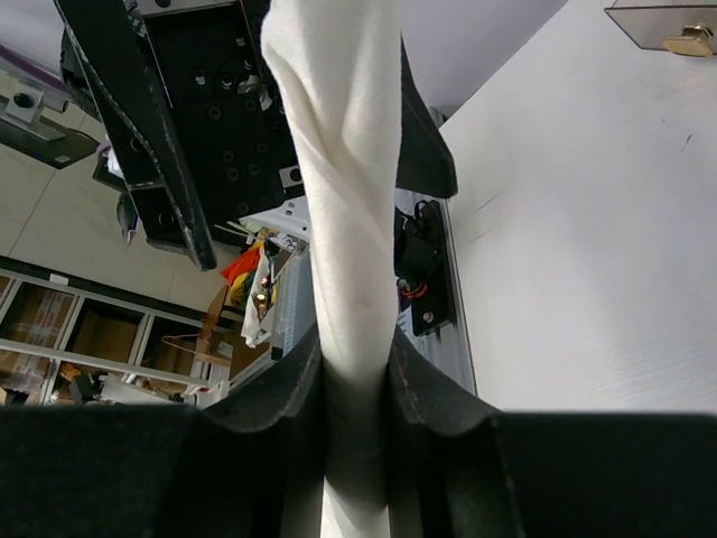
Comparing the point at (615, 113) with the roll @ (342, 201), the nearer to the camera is the roll @ (342, 201).
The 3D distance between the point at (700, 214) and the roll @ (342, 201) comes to 38 cm.
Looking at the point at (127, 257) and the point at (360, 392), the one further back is the point at (127, 257).
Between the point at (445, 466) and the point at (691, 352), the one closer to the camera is the point at (445, 466).
